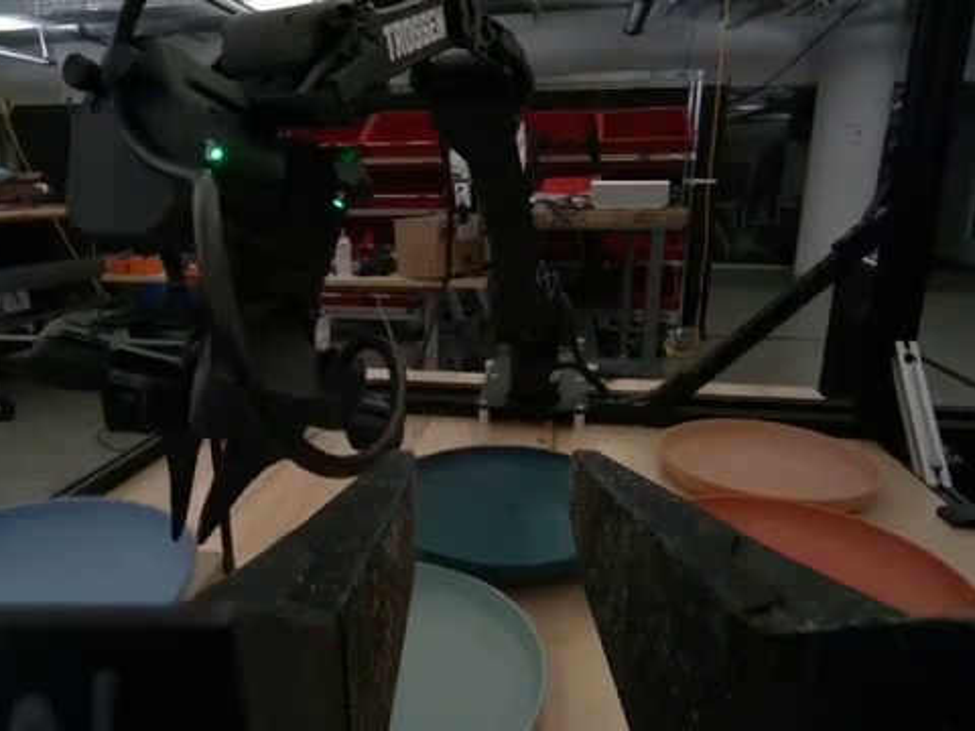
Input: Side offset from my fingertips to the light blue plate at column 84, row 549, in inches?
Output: Left 8.6 inches
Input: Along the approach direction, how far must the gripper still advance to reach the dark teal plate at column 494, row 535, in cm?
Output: About 33.5 centimetres
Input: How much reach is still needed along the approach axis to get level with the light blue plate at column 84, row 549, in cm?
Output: About 22.3 centimetres
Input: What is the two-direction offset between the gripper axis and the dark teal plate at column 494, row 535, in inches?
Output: Right 1.1 inches / down 9.2 inches
